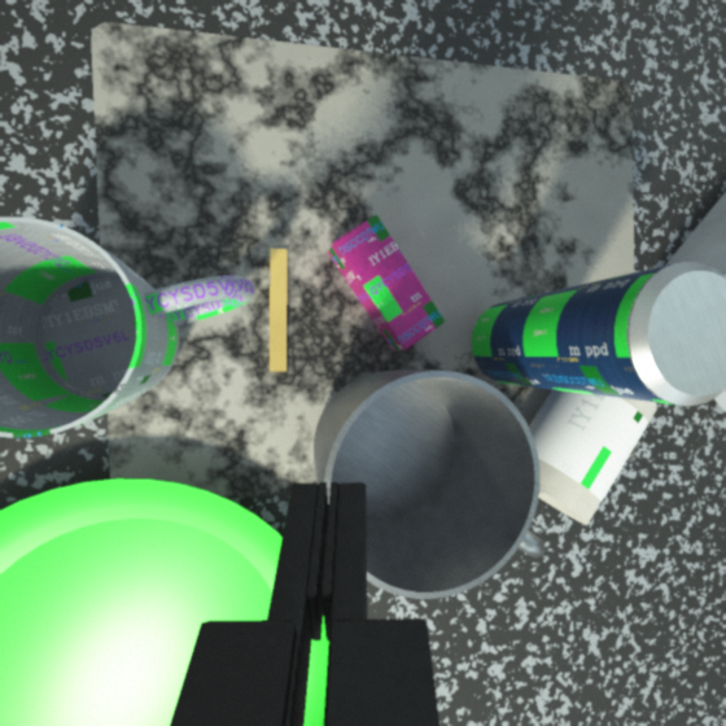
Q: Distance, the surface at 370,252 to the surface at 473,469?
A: 5.4 inches.
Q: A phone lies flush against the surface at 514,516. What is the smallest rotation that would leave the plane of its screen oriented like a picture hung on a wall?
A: 1 deg.
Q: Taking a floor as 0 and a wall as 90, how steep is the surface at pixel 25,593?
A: 0 deg.
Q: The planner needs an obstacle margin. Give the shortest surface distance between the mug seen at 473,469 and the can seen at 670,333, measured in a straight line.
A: 1.0 inches.
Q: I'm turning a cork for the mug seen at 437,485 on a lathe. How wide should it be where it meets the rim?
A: 3.7 inches.
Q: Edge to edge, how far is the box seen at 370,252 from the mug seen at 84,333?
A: 2.1 inches.
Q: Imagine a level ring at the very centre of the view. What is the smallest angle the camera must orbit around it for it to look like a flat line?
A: 78 deg.
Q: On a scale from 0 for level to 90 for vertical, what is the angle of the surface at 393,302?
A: 0 deg.
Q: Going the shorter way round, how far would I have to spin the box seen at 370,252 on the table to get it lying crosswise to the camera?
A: 55 deg.
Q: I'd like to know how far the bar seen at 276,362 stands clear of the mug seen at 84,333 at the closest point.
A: 1.1 inches.
